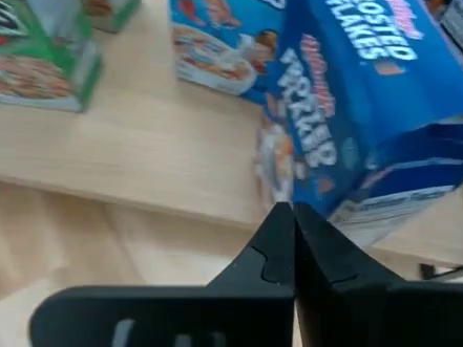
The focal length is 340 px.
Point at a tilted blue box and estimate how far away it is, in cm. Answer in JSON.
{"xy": [376, 106], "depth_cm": 8.1}
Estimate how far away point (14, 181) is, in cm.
18.9
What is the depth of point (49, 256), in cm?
21.1
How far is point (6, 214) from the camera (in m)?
0.221
